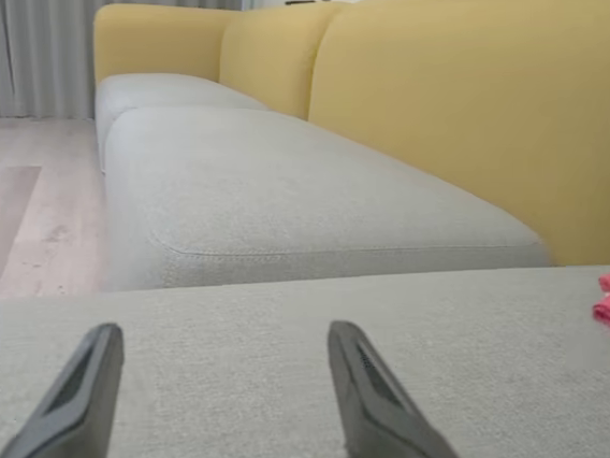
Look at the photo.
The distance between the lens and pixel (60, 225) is one hundred forty-nine centimetres.
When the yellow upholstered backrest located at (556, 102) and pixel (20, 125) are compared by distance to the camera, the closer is the yellow upholstered backrest located at (556, 102).
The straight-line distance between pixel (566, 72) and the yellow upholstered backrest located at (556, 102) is four centimetres.
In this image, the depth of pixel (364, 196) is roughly seventy-four centimetres.
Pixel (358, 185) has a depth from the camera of seventy-seven centimetres.
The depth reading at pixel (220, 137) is one hundred two centimetres.
